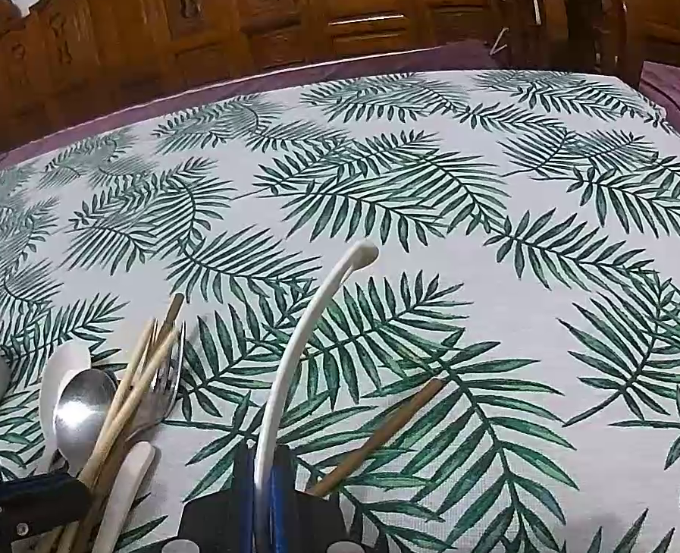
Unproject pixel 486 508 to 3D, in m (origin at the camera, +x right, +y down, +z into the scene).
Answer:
(0.058, 0.083, 0.153)

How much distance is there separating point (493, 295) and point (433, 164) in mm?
154

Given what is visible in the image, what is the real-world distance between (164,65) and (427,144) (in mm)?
1135

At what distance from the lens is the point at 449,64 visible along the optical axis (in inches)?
36.89

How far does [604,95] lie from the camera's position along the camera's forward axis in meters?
0.449

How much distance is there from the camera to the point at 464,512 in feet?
0.505

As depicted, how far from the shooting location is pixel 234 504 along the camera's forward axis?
8.5 centimetres

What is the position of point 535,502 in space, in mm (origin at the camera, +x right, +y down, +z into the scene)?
(78, 81, 151)

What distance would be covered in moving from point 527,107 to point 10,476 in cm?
52.4

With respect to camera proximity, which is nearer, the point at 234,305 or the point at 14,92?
the point at 234,305

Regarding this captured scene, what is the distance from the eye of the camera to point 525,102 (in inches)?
17.36

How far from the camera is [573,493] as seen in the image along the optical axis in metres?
0.151

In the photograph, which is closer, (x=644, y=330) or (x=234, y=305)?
(x=644, y=330)

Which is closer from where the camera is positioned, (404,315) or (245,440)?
(245,440)

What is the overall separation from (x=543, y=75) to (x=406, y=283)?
43.0cm

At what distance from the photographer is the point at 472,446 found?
0.574 feet

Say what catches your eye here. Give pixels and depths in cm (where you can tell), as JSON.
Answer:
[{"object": "white rice paddle", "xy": [283, 378]}, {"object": "lone brown chopstick", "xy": [378, 434], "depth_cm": 18.6}, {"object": "tablecloth", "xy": [568, 259], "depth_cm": 25.1}]

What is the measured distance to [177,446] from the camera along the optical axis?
0.641 feet
